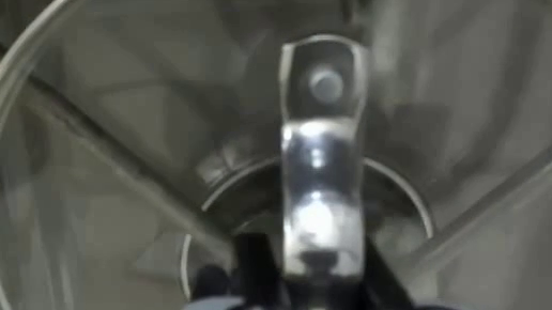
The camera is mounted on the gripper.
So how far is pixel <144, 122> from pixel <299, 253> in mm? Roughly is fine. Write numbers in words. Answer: ninety-three millimetres
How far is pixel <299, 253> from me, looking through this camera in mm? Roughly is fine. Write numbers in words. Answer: one hundred fifty-seven millimetres
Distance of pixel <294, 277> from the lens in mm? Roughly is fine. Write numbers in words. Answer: one hundred fifty-seven millimetres
